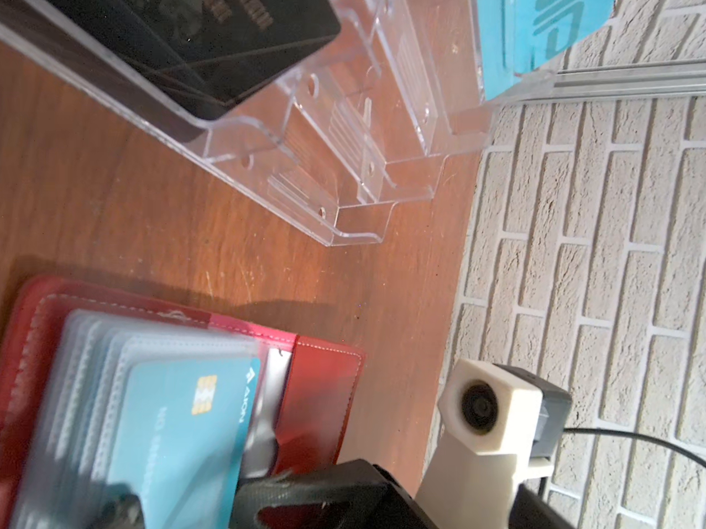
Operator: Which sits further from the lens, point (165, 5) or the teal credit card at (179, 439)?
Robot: teal credit card at (179, 439)
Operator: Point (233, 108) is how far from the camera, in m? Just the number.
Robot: 0.11
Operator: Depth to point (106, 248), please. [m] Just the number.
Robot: 0.10
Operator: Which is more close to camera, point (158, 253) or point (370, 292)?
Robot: point (158, 253)
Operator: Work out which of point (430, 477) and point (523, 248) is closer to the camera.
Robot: point (430, 477)
